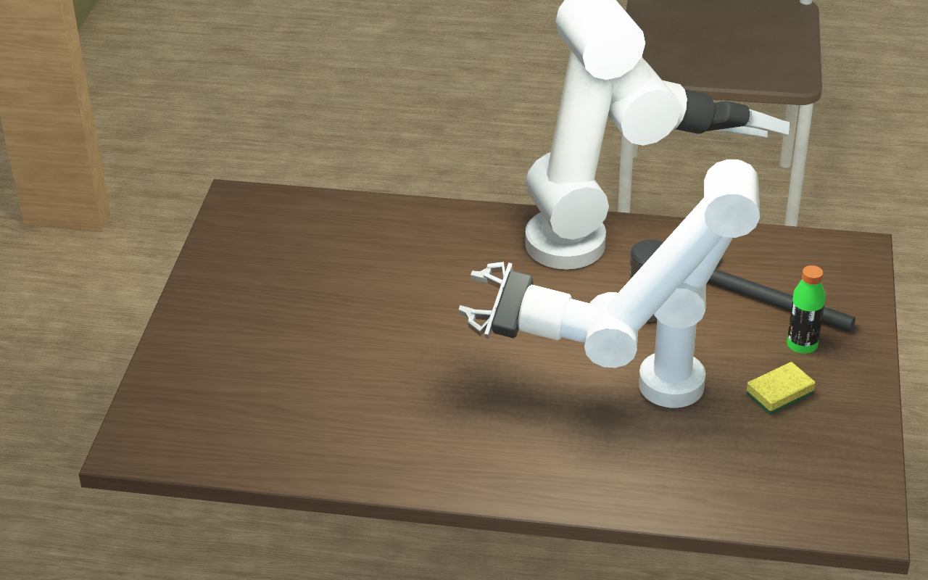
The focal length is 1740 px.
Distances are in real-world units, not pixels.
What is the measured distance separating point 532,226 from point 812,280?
0.505 metres

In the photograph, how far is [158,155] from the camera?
4.374m

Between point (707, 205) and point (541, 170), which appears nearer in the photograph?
point (707, 205)

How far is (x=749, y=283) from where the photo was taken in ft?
9.122

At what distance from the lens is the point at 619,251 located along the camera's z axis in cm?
289.1

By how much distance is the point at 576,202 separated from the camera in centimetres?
277.9

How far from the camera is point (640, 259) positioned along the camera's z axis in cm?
267.6

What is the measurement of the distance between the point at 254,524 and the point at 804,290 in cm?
128.7

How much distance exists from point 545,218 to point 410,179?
4.898 ft

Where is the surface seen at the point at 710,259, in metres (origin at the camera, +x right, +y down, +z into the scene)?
(0.346, -0.043, 2.434)

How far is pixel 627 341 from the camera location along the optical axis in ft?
8.101

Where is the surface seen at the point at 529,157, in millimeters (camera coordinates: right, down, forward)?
(164, -331, 4345)

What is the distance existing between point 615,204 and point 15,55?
143.5 cm

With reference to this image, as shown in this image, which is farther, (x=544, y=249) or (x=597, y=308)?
(x=544, y=249)

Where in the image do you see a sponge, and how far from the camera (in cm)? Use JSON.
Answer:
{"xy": [780, 388], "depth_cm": 258.8}

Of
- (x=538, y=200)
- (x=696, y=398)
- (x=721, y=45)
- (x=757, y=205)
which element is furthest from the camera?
(x=721, y=45)

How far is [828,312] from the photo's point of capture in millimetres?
2723

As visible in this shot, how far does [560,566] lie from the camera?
129.78 inches
